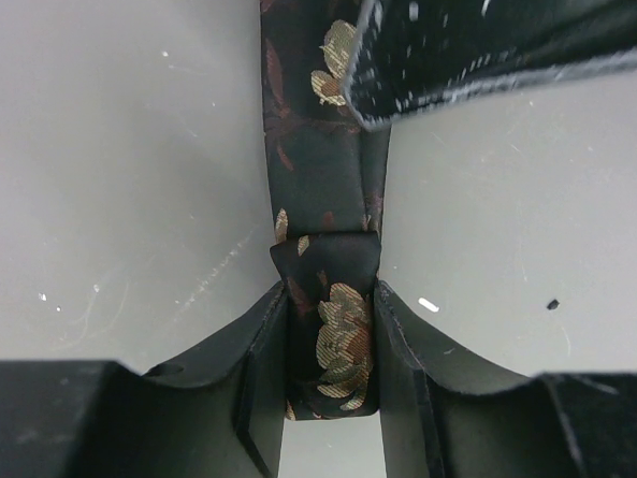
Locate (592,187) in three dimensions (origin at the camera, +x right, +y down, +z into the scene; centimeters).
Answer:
(9.3, -1.7, 13.8)

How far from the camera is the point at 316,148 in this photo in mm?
130

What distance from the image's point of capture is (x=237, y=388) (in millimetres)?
61

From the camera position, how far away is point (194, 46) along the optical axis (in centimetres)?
13.1

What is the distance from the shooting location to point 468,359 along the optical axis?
0.259ft

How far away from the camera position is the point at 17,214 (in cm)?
14.9

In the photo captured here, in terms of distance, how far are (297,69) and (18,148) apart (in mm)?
99

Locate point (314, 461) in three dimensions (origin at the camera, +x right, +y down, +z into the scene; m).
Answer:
(-0.002, 0.093, 0.176)

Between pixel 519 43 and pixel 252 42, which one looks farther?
pixel 252 42

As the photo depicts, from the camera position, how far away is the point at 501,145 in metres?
0.136

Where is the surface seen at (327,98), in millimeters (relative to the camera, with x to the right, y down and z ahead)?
(3, -42, 125)

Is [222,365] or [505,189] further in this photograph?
[505,189]

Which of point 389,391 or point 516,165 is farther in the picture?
point 516,165

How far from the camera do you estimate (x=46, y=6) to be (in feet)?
0.427

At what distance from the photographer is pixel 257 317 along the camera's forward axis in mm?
107

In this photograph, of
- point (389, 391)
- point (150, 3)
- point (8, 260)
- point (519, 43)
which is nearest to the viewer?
point (519, 43)

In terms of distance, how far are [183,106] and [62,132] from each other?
4.2cm

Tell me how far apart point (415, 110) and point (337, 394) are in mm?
87

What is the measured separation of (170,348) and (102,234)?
0.050 metres

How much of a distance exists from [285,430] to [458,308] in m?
0.086

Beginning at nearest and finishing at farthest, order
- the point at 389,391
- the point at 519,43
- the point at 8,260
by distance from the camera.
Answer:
the point at 519,43
the point at 389,391
the point at 8,260

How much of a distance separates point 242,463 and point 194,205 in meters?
0.098

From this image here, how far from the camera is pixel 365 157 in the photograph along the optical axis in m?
0.131
